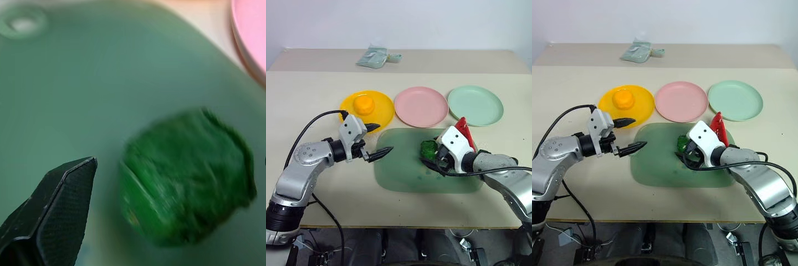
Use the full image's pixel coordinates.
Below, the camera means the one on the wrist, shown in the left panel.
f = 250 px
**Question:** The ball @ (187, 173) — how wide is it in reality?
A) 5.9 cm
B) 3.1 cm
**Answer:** A) 5.9 cm

